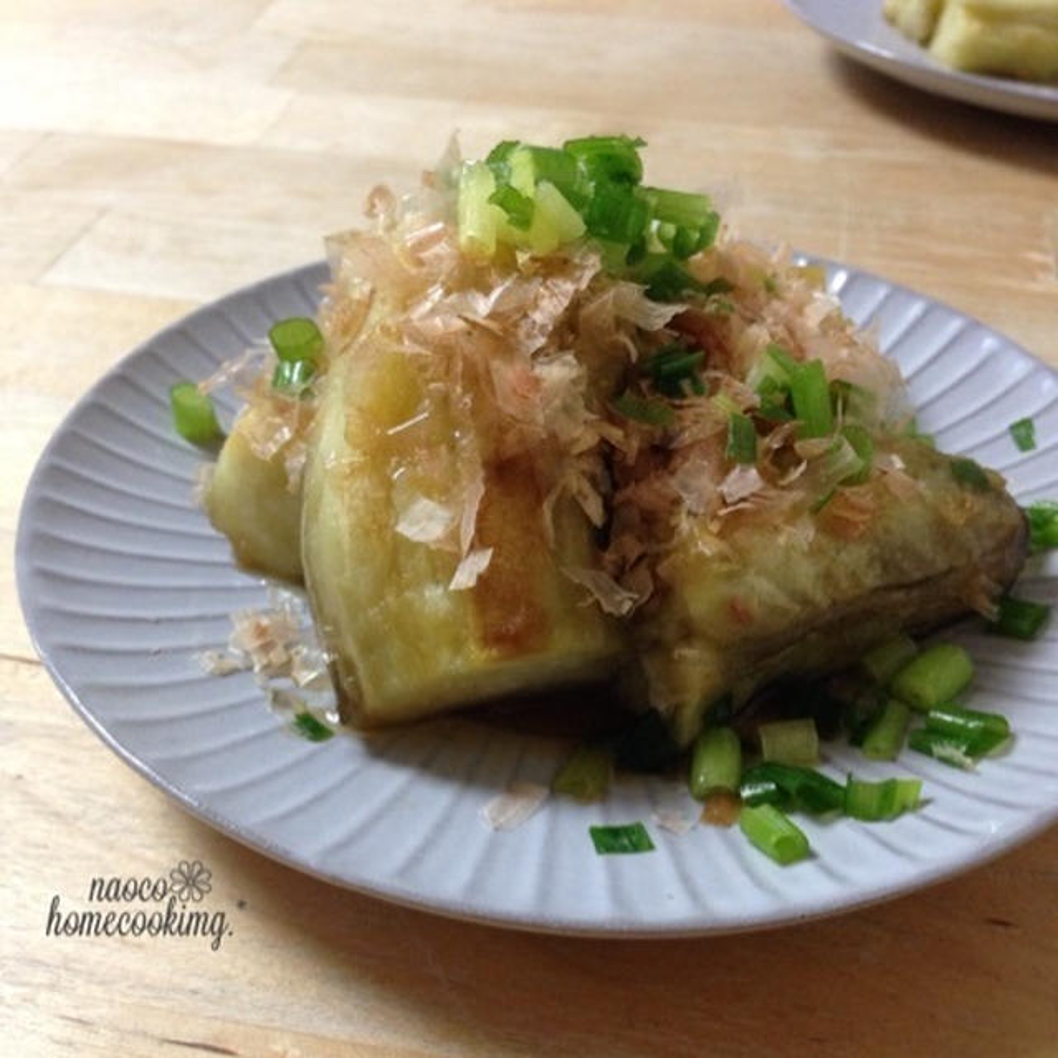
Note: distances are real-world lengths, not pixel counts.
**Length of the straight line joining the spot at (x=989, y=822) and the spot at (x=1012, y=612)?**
0.051 meters

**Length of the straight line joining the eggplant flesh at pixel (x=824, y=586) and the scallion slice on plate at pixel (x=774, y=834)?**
0.039 meters

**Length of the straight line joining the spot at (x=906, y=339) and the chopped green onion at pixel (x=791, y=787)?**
0.117 meters

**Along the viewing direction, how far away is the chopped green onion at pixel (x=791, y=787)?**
0.278 meters

